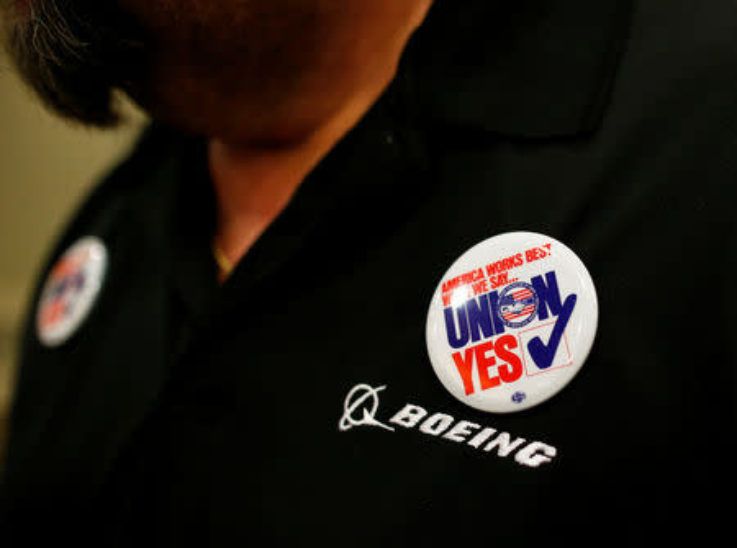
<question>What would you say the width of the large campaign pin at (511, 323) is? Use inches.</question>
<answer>2.2</answer>
